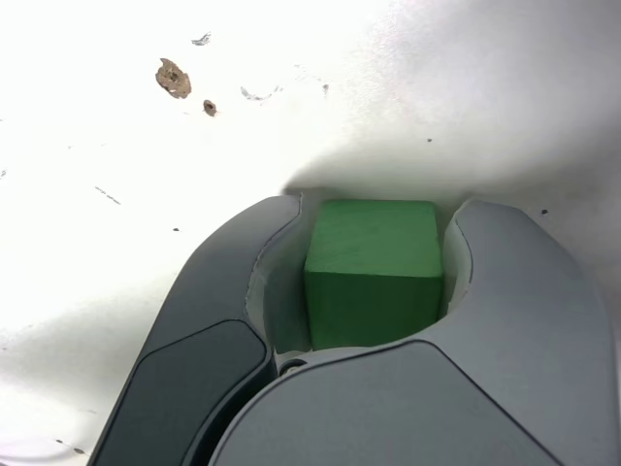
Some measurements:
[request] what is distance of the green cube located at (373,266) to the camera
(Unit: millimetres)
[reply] 108 millimetres
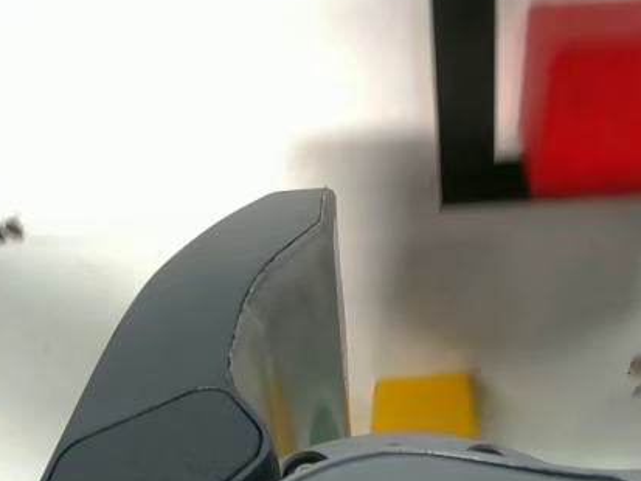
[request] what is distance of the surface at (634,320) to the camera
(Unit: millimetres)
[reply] 222 millimetres
